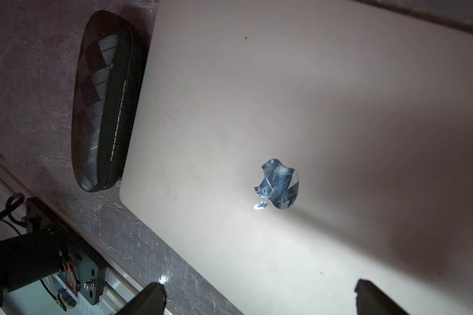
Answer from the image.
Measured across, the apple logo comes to 26mm.
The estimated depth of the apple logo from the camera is 142mm.
